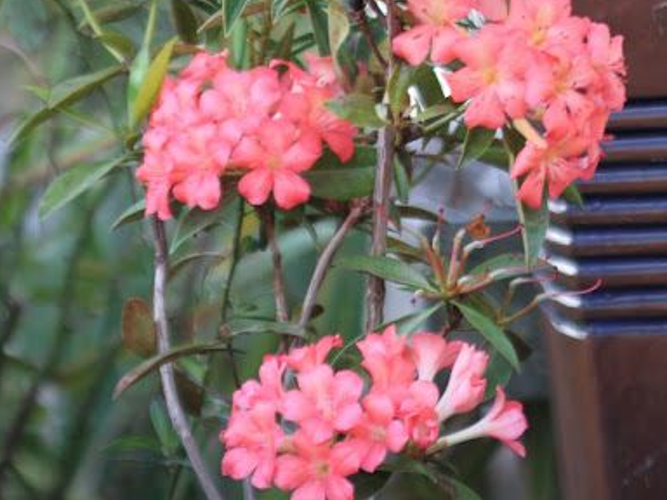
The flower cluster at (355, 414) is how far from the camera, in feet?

About 4.2 ft

